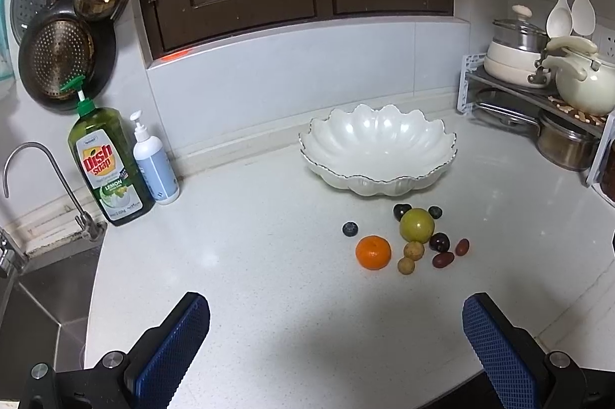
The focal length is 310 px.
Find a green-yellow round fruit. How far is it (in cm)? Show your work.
Pixel: (415, 222)
Edge pixels: (399, 223), (434, 227)
Size in the image = √((434 - 399)² + (227 - 223)²) = 35 px
Physical size ≈ 4.8 cm
Distance from the camera = focal length × physical size / size in the image = 310 × 4.8 / 35 = 42.5 cm
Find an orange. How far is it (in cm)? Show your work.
Pixel: (374, 252)
Edge pixels: (355, 253), (391, 253)
Size in the image = 391 - 355 = 36 px
Physical size ≈ 4.6 cm
Distance from the camera = focal length × physical size / size in the image = 310 × 4.6 / 36 = 39.6 cm
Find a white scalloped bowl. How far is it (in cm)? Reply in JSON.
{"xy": [390, 153], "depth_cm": 60.6}
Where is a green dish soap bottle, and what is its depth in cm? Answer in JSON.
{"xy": [98, 146], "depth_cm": 40.4}
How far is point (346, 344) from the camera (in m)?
0.318
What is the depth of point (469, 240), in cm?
42.1
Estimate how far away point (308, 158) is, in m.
0.496
